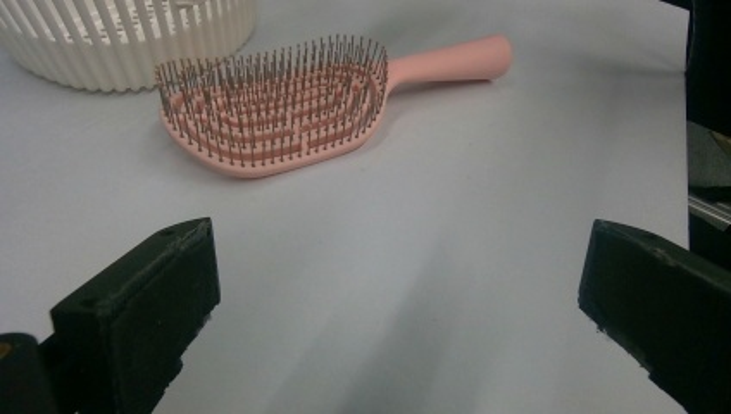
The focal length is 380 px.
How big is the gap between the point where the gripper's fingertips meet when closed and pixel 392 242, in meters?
0.065

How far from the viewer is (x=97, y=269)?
5.79 inches

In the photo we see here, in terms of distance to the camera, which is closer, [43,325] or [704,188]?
[43,325]

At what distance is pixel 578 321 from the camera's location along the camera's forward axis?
0.546 ft

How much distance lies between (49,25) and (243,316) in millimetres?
165

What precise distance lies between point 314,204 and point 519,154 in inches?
5.27

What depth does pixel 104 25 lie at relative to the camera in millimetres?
178

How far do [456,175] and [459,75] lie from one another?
0.261ft

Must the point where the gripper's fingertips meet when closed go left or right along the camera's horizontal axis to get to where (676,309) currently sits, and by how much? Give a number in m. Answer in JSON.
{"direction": "right", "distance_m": 0.040}

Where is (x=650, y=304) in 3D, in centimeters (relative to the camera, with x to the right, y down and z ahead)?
(4.8, 1.6, 6.3)

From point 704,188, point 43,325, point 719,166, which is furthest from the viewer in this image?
point 719,166

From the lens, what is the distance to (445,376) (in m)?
0.143

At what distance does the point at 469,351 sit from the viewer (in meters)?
0.151

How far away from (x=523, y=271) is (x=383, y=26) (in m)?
0.229

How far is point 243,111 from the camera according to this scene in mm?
200

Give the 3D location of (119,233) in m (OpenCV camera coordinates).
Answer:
(-0.105, 0.011, 0.159)

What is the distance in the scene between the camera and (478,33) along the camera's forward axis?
32.5 cm

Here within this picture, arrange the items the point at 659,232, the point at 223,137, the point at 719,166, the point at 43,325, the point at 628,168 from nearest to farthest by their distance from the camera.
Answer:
1. the point at 43,325
2. the point at 223,137
3. the point at 659,232
4. the point at 628,168
5. the point at 719,166

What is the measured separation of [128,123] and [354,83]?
126mm

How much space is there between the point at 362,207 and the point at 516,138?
0.398 feet

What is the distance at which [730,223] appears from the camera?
1.215 meters

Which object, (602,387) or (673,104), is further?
(673,104)

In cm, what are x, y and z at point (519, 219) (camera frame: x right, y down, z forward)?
(8.2, 0.7, 19.9)

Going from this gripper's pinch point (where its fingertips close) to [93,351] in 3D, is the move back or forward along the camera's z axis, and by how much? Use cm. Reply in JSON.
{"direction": "back", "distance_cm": 6.0}

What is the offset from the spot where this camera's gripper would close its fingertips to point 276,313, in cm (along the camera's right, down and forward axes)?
(-4.5, 3.5, 3.5)

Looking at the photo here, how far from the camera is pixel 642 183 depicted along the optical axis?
0.233 metres

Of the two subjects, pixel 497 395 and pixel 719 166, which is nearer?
pixel 497 395
